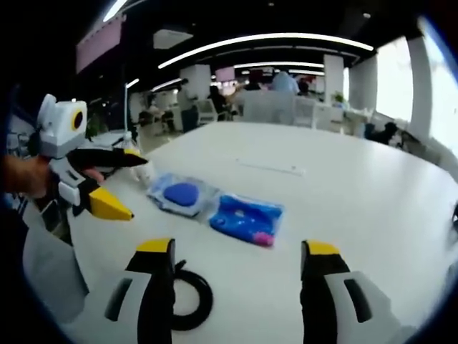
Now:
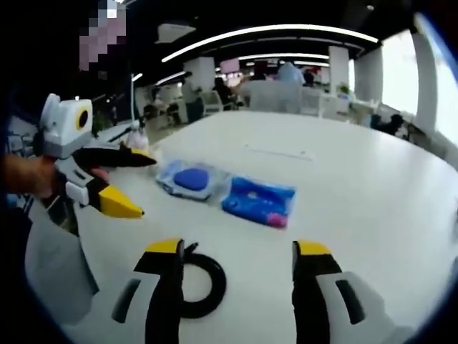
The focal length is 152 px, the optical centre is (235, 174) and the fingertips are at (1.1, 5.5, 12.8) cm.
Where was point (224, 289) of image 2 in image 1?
[211, 304]
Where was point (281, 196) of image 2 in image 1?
[268, 214]
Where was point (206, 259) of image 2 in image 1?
[193, 276]
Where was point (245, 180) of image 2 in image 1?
[232, 198]
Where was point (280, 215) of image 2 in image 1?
[267, 234]
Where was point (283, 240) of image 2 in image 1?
[269, 258]
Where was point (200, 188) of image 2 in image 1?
[189, 204]
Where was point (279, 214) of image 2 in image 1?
[266, 233]
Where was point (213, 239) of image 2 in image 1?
[202, 256]
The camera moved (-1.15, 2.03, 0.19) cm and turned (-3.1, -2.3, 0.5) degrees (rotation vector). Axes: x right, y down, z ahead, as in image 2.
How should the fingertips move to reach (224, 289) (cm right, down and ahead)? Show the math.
Match in image 1: (211, 304)
Lens distortion: too large to triangulate
Estimated depth ≈ 16.1 cm
Right of the camera ≈ -1.6 cm
Down from the camera ≈ 15.5 cm
Offset = (right, down, depth) - fingertips = (-1.6, 15.5, 16.1) - (1.1, 5.5, 12.8) = (-2.7, 10.0, 3.3) cm
Between the fingers? no
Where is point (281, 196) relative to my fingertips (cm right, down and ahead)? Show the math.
Match in image 1: (268, 214)
Lens distortion: small
Without the rotation = (268, 214) rotated by (3.1, 2.3, -0.5) degrees = (274, 205)
Parallax in y = 205 - 196 = 9 px, too small to triangulate
Estimated depth ≈ 27.1 cm
Right of the camera ≈ 8.5 cm
Down from the camera ≈ 4.0 cm
Offset = (right, down, depth) - fingertips = (8.5, 4.0, 27.1) - (1.1, 5.5, 12.8) = (7.4, -1.5, 14.3) cm
Between the fingers? no
